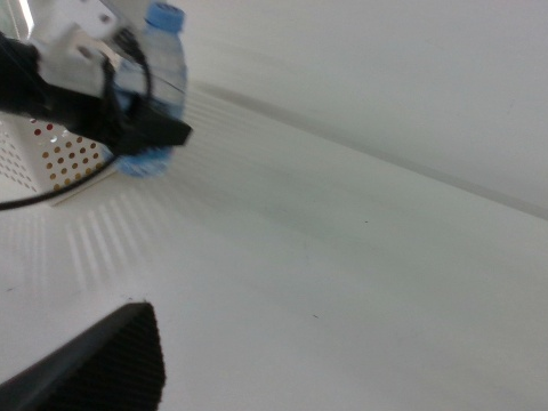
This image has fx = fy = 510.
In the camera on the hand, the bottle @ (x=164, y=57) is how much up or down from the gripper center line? 40 mm up
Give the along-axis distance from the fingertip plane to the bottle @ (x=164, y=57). approx. 360 mm
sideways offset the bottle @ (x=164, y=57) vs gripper 159 mm to the left
